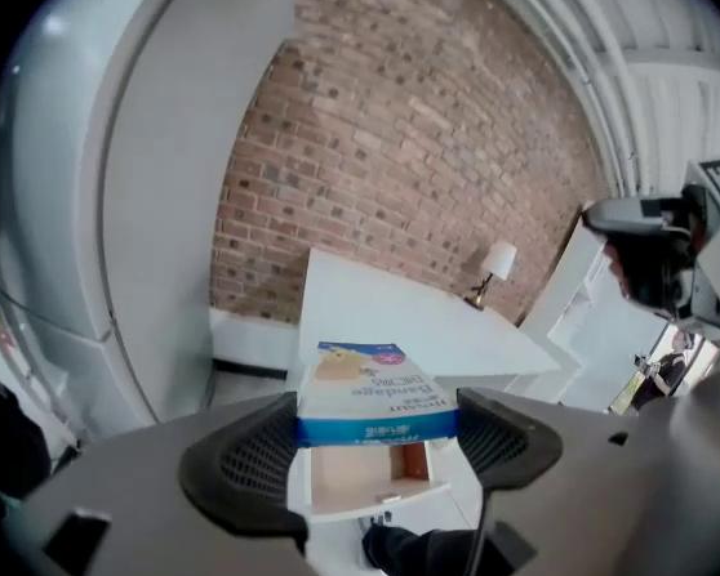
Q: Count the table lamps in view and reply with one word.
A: One
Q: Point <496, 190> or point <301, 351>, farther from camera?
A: point <496, 190>
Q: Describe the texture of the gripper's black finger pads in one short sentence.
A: The pads have a mesh-like grid texture.
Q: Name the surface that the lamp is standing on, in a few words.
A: A white tabletop
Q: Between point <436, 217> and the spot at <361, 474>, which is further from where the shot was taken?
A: point <436, 217>
